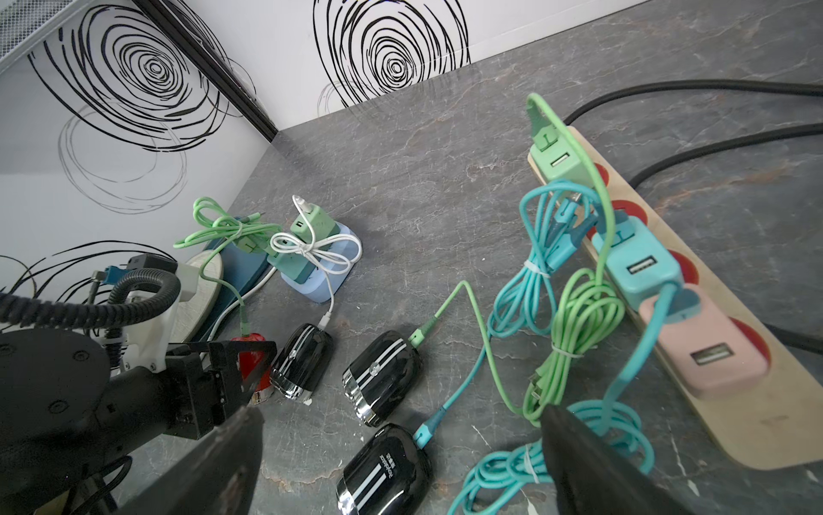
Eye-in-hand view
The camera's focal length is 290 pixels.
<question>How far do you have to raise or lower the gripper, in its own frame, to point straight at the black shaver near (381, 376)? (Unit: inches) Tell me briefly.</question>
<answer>Move 4.1 inches down.</answer>
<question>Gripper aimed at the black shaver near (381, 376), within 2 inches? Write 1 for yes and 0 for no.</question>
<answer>0</answer>
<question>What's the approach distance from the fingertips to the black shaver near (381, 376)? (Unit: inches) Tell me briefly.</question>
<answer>I'd say 4.4 inches.</answer>
